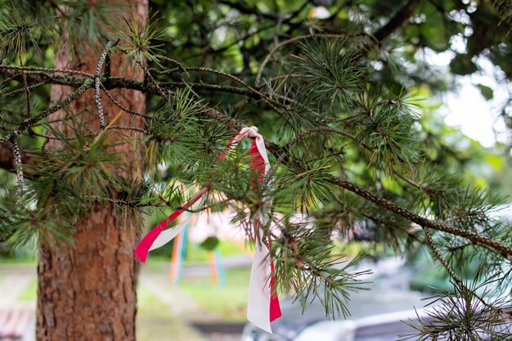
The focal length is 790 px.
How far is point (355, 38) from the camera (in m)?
1.650
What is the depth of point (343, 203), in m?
1.598
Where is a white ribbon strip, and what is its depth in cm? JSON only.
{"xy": [259, 251], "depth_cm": 116.8}
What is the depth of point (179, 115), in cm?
114.4
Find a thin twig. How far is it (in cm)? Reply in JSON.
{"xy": [97, 83], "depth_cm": 116.8}
